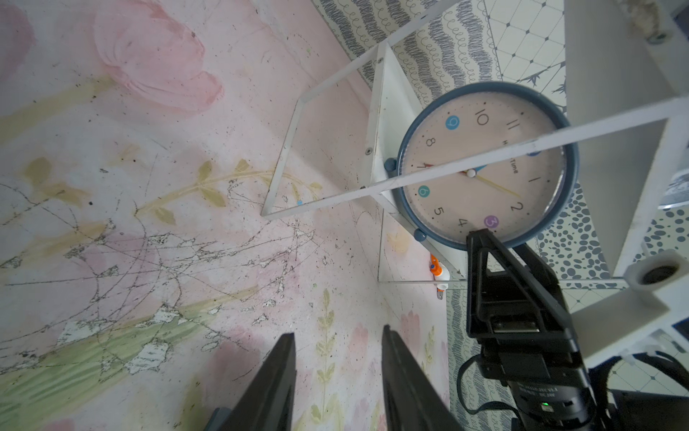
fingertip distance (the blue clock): 172 millimeters.
